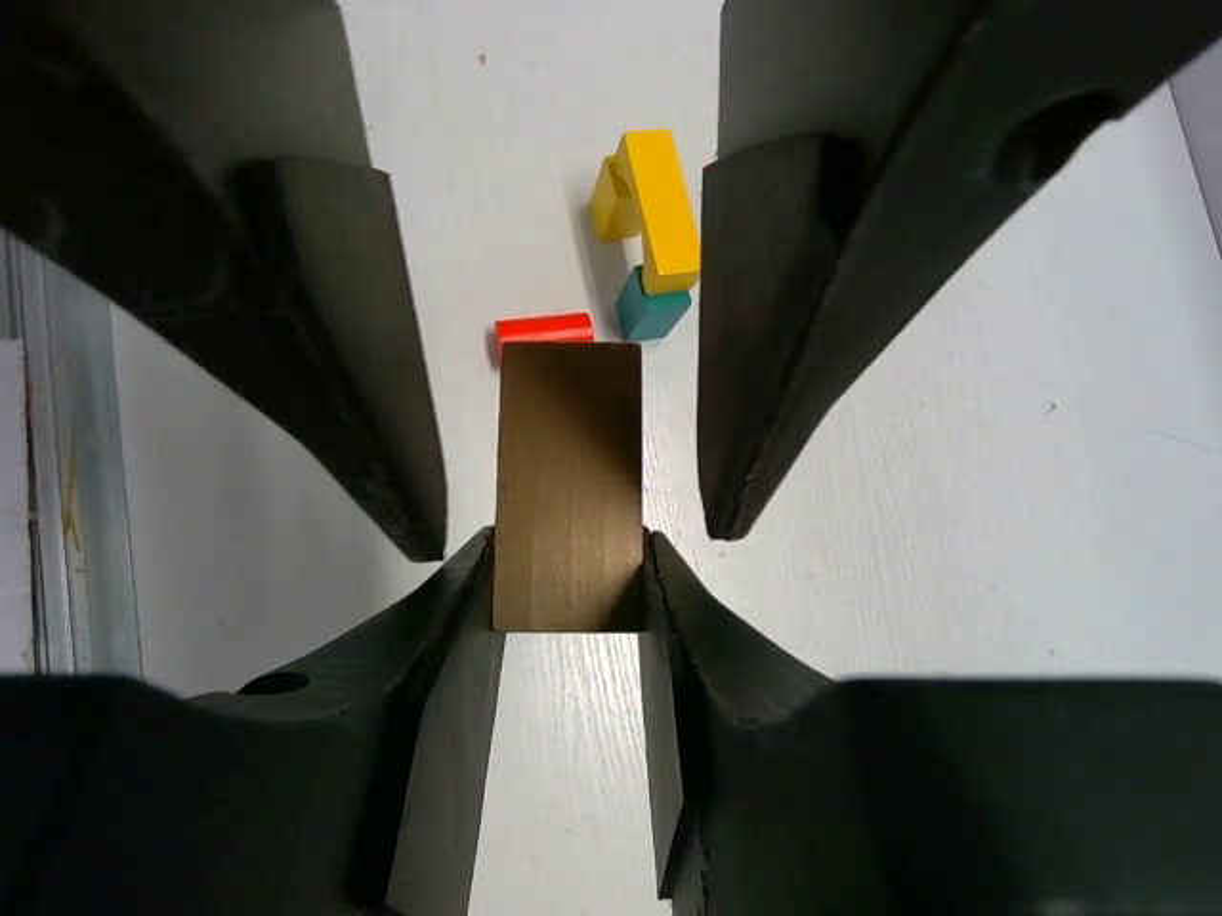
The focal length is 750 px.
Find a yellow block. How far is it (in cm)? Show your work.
Location: (646, 157)
Edge pixels: (640, 131), (678, 291)
Apparent size = √((678 - 640)² + (291 - 131)²) = 164 px
Real size ≈ 7.9 cm
Depth = focal length · real size / apparent size = 750 · 7.9 / 164 = 36.1 cm
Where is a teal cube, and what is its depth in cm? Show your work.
Location: (646, 315)
Edge pixels: (620, 296), (675, 326)
Apparent size = √((675 - 620)² + (326 - 296)²) = 63 px
Real size ≈ 3.4 cm
Depth = focal length · real size / apparent size = 750 · 3.4 / 63 = 40.5 cm
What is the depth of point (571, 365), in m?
0.132
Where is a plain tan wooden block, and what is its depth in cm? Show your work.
Location: (569, 535)
Edge pixels: (568, 344), (568, 630)
Apparent size = 630 - 344 = 286 px
Real size ≈ 5.0 cm
Depth = focal length · real size / apparent size = 750 · 5.0 / 286 = 13.1 cm
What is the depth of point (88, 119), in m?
0.047
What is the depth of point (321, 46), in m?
0.073
